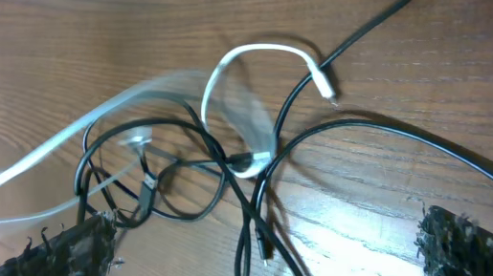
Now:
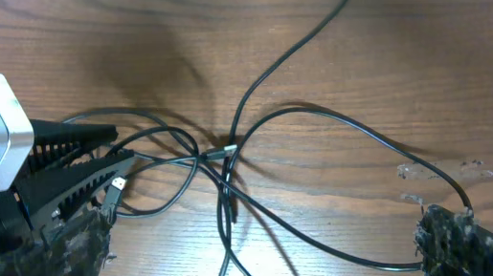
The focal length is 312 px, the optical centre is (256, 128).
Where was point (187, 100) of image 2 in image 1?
[222, 91]
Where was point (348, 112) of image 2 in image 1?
[452, 137]
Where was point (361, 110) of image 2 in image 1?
[477, 138]
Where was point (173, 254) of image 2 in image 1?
[202, 265]
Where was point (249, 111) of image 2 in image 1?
[296, 114]
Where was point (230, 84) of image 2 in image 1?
[275, 74]
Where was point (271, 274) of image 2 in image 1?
out of view
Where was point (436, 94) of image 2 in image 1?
out of view
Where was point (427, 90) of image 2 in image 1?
out of view
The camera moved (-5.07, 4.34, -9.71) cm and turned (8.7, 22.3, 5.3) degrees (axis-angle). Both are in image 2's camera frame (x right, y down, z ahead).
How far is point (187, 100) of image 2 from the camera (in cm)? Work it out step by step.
In image 1: (222, 91)
Lens distortion: small
Corrected for the turn = (222, 91) rotated by (-8.7, -22.3, -5.3) degrees = (86, 147)
Disparity in x = 86 - 187 = -101 px
Pixels from centre = 86 - 256 = -170 px
Depth = (focal length * move right - pixels from centre * move ahead) / disparity = (312 * (-5.07) - (-170) * (-9.71)) / (-101) = (-1581.84 - 1650.7) / (-101) = -3232.54 / (-101) = 32.0 cm
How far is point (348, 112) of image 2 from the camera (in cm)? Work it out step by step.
In image 1: (452, 137)
Lens distortion: small
Corrected for the turn = (452, 137) rotated by (-8.7, -22.3, -5.3) degrees = (313, 170)
Disparity in y = 170 - 112 = 58 px
Pixels from centre = 170 - 128 = 42 px
Depth = (focal length * move down - pixels from centre * move ahead) / disparity = (312 * 4.34 - 42 * (-9.71)) / 58 = (1354.08 - (-407.82)) / 58 = 1761.9 / 58 = 30.4 cm
